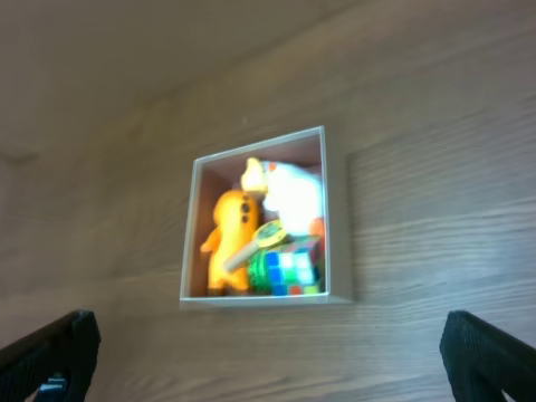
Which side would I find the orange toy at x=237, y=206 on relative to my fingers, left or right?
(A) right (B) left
B
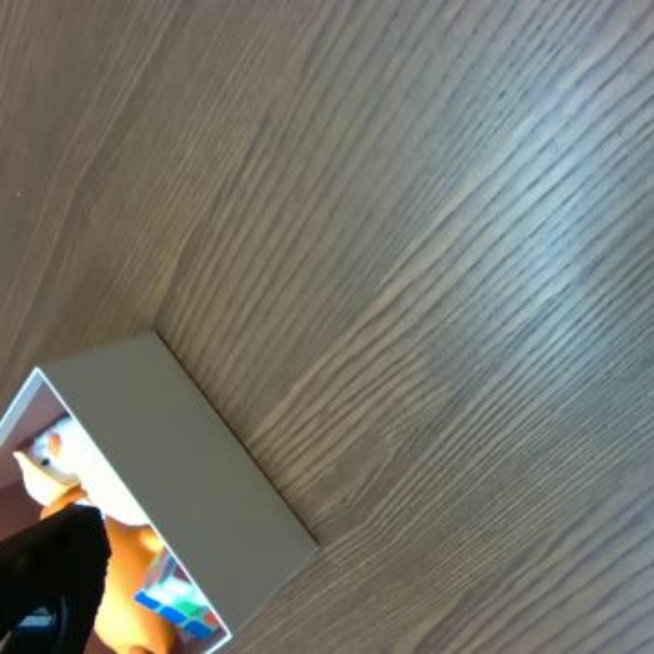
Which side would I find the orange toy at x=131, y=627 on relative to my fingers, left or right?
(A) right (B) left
B
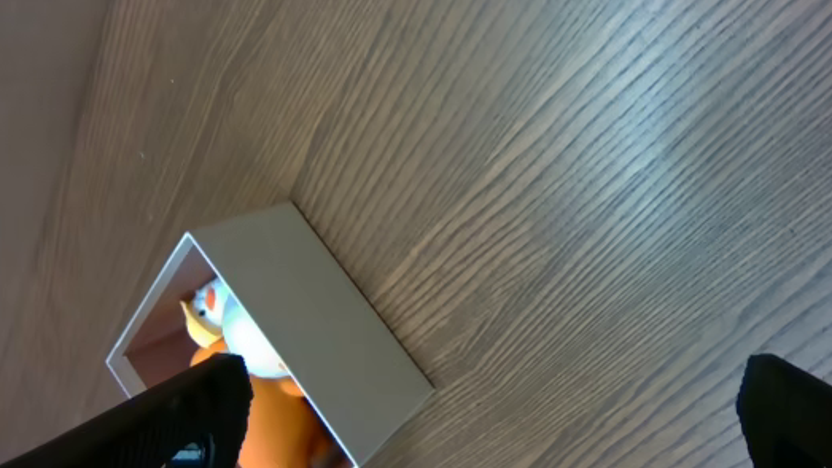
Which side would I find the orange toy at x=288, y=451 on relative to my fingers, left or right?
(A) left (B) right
A
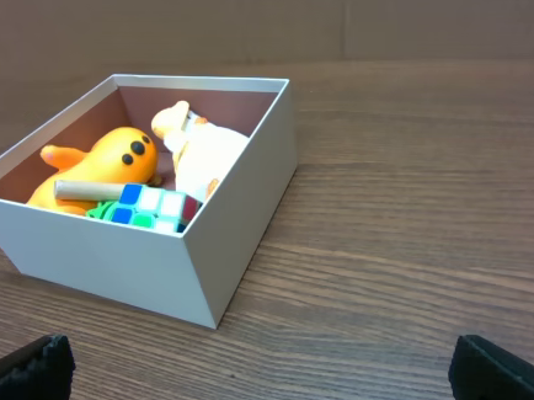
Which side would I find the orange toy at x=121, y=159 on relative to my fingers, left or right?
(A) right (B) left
B
